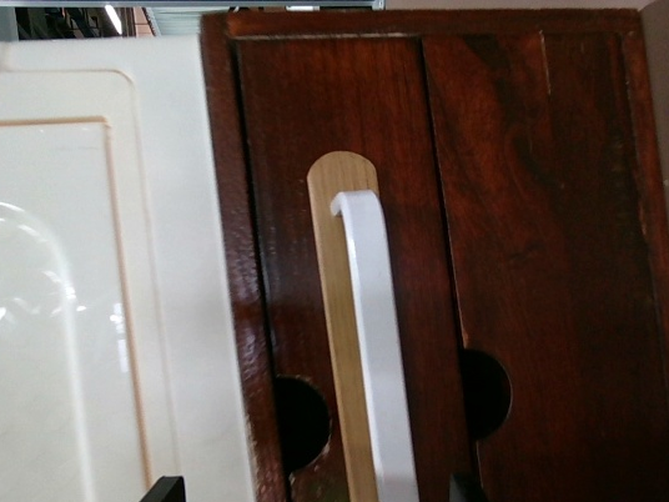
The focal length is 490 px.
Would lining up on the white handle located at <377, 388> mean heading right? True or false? True
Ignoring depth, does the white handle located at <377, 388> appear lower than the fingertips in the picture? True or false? False
